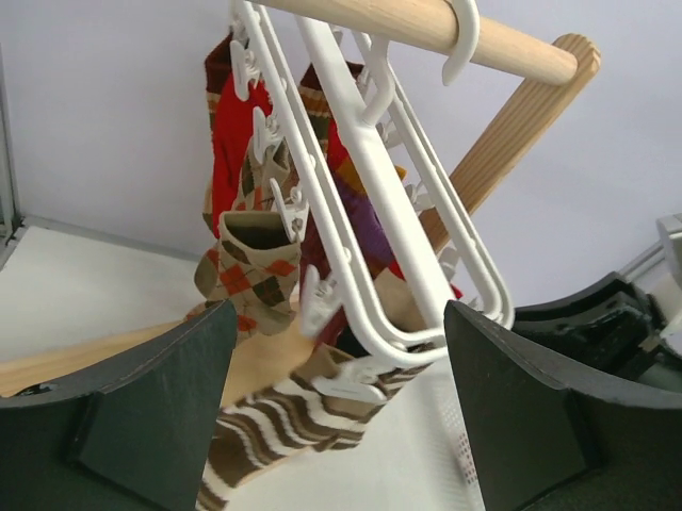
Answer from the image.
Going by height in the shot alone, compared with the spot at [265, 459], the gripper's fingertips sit higher.
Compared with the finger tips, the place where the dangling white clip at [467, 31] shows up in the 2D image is higher.
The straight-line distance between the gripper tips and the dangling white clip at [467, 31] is 19.0 cm.
